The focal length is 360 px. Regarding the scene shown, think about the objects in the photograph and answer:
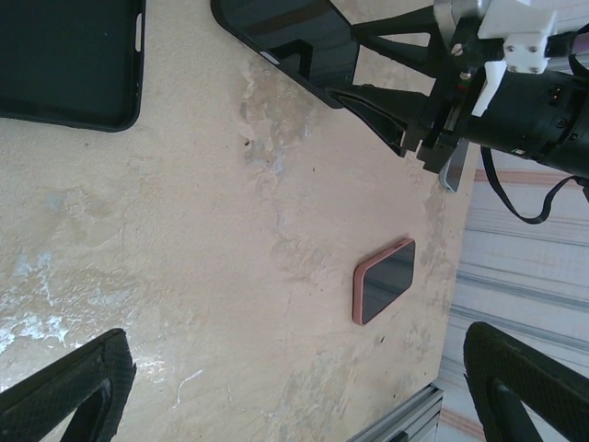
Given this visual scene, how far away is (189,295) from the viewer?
239 mm

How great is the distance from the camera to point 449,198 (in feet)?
2.036

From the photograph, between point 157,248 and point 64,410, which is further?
point 157,248

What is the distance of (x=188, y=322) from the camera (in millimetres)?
241

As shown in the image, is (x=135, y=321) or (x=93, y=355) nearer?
(x=93, y=355)

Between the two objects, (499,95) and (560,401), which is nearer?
(560,401)

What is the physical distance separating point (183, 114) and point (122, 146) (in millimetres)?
43

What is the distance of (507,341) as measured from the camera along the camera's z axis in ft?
0.249

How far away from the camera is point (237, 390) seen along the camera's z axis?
286 mm

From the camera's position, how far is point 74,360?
0.072 m

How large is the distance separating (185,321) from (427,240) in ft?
1.431

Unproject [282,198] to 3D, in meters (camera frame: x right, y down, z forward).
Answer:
(-0.007, -0.017, 0.294)

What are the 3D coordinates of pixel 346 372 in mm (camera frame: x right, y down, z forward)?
(66, 181, 421)

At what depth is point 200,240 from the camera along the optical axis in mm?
239

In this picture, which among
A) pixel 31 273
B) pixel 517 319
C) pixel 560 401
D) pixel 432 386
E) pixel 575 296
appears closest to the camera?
pixel 560 401

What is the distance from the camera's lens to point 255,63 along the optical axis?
25.3 cm

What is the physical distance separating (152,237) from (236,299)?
8.8 cm

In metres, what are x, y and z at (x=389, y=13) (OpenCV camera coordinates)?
(0.107, -0.221, 0.383)

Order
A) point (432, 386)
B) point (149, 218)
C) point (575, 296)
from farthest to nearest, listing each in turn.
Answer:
point (432, 386)
point (575, 296)
point (149, 218)

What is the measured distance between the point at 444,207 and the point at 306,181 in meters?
0.382

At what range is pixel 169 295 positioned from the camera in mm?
228

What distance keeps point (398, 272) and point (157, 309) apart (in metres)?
0.337

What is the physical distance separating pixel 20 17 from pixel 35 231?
0.304ft
